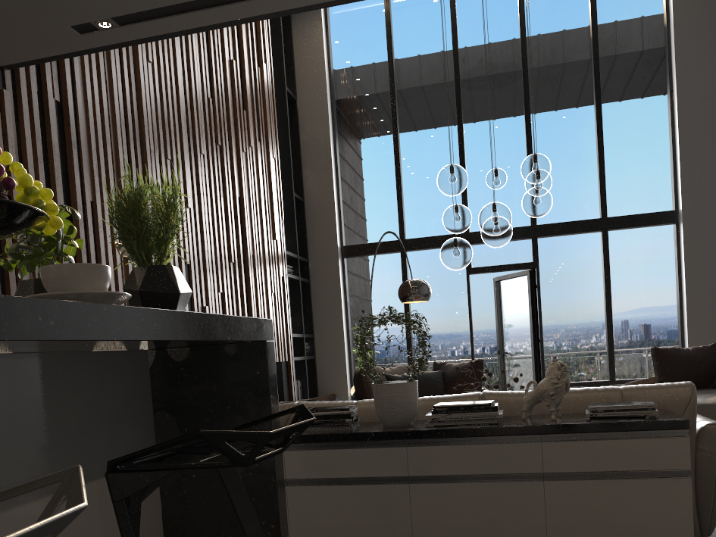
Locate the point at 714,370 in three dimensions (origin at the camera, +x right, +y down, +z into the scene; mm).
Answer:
(3783, 1078, 6975)

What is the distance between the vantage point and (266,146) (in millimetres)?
7531

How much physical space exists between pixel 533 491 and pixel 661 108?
7284mm

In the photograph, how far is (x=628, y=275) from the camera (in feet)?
28.0

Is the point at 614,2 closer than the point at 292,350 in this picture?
No

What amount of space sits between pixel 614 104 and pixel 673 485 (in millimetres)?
7126

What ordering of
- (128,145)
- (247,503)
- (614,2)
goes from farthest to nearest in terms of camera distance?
(614,2) > (128,145) > (247,503)

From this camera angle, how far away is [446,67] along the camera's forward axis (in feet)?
30.7

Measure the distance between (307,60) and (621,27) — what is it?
3999 mm

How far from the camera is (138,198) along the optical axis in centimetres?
140

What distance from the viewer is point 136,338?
96cm

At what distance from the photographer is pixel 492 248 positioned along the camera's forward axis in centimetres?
895

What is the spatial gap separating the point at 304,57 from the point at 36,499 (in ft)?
29.5

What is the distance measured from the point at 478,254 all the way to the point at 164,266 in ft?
25.8

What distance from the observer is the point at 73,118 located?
13.4 ft

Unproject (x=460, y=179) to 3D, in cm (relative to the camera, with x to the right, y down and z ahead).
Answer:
(77, -66, 520)

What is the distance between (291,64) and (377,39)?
121 cm

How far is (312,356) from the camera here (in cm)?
892

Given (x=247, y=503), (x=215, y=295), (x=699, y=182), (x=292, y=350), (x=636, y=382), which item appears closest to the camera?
(x=247, y=503)

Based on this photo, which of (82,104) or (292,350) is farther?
(292,350)

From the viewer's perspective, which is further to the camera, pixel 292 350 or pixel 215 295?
pixel 292 350

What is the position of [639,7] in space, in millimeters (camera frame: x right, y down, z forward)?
(3475, -3167, 8879)

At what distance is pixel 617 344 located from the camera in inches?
333
